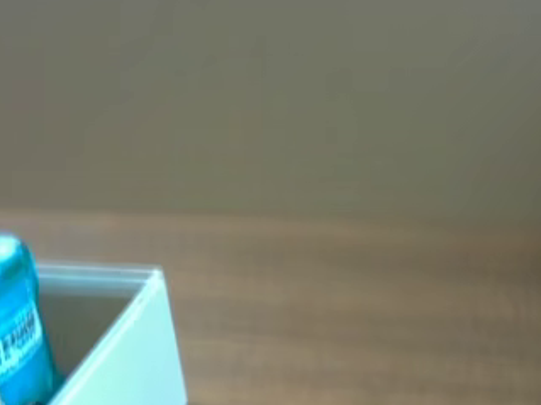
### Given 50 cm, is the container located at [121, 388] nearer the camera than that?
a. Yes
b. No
a

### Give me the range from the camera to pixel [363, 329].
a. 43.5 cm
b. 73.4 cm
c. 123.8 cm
a

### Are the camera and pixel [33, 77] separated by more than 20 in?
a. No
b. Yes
b

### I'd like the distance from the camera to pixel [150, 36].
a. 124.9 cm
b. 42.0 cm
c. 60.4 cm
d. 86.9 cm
c

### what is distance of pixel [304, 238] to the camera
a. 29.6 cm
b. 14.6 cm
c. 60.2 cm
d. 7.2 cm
c

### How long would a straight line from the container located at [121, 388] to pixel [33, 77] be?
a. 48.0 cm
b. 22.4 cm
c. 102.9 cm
a

